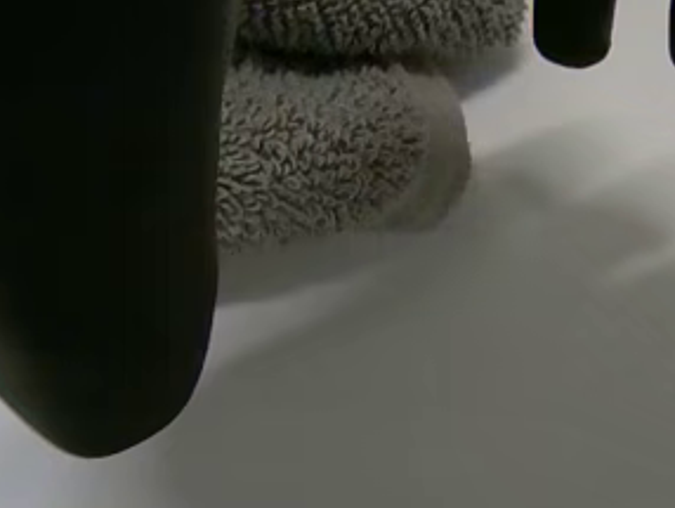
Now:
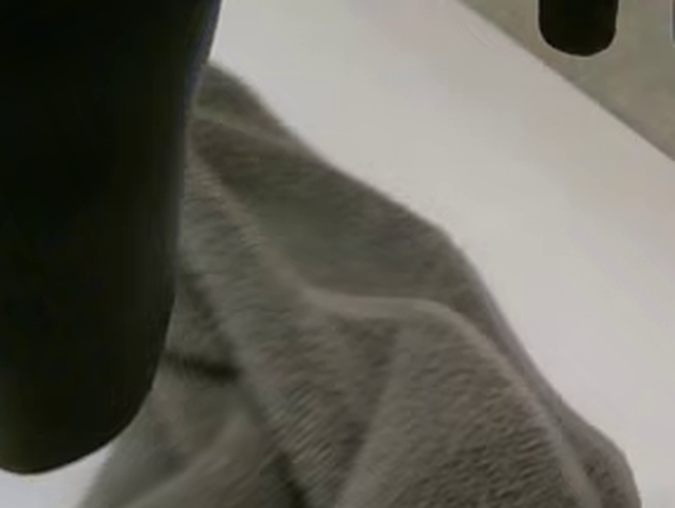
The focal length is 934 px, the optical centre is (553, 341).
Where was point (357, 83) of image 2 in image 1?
out of view
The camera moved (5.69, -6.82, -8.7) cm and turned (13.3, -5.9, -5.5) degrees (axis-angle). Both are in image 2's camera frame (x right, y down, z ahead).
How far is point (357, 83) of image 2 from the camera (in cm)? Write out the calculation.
Same point in image 1: out of view, so can't triangulate
Estimated depth ≈ 64.5 cm
